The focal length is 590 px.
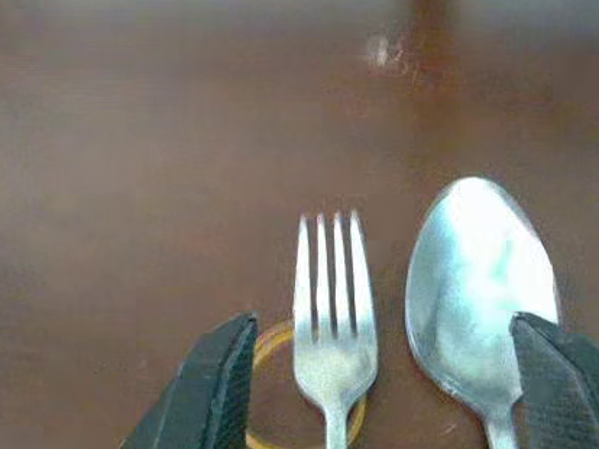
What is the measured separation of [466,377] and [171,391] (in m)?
0.076

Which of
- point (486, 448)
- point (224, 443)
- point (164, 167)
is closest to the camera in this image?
point (224, 443)

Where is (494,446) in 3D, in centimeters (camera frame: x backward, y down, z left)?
(-12.1, 4.7, -4.2)

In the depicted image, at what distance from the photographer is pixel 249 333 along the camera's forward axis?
0.316ft

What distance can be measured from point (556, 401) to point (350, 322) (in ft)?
0.222

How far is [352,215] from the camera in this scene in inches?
7.12

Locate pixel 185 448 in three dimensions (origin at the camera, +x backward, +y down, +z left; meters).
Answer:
(-0.072, 0.028, 0.014)

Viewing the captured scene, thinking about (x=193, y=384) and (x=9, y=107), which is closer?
(x=193, y=384)

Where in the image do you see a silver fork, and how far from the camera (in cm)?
(333, 335), 14.6 cm

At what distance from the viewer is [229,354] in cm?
8.9

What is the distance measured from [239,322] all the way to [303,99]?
0.166 m

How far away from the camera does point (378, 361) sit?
0.143 metres

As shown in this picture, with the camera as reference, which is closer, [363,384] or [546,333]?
[546,333]

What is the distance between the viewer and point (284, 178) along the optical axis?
8.05 inches

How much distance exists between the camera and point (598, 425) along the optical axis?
7.4 centimetres

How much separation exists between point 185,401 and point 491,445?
0.247 ft

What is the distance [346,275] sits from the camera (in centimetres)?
16.0

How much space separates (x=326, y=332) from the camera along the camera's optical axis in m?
0.148
